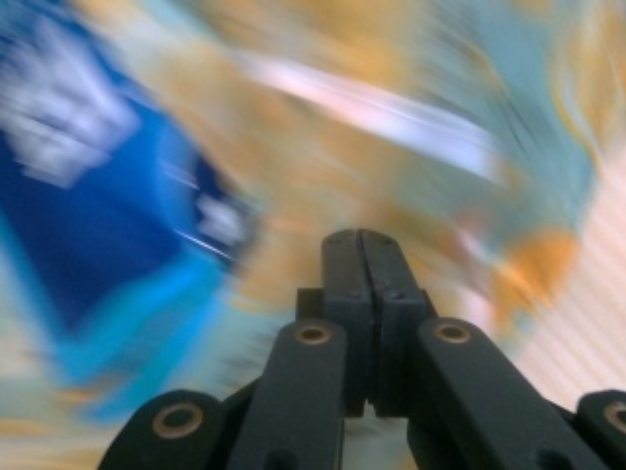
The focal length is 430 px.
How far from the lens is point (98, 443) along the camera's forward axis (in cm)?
13.0

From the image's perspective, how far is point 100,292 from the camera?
0.452ft

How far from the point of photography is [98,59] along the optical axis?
13.3 cm

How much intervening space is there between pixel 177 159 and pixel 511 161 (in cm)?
12.7

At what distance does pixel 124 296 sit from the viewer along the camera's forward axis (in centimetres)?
13.8

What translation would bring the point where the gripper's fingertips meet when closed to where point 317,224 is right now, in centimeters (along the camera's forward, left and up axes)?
(3.7, 0.8, 1.0)

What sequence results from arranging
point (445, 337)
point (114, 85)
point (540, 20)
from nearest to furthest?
point (445, 337) → point (114, 85) → point (540, 20)

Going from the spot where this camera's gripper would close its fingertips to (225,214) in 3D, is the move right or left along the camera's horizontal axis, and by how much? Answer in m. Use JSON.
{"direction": "left", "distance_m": 0.038}

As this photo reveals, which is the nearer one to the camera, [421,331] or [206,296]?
[421,331]

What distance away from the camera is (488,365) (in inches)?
2.42

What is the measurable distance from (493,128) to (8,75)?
0.175m

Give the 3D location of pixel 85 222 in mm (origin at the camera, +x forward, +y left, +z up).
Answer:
(136, 73, 4)

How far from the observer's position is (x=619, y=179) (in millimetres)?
176

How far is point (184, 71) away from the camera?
0.453ft

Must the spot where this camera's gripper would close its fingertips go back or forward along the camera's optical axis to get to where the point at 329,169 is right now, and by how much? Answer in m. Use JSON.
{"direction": "forward", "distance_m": 0.040}

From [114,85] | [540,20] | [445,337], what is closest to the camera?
[445,337]

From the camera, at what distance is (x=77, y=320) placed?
13.7 centimetres

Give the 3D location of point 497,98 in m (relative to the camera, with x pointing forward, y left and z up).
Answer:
(0.174, -0.076, 0.056)

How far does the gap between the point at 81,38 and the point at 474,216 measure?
0.148m

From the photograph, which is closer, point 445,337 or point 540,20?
point 445,337

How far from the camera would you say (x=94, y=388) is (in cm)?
13.4

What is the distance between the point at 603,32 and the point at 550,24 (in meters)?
0.028

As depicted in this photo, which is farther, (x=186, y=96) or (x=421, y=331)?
(x=186, y=96)

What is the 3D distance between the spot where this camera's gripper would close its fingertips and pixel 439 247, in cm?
5.8

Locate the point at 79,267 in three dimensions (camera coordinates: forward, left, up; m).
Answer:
(0.138, 0.076, -0.010)

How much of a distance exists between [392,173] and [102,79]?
0.102m
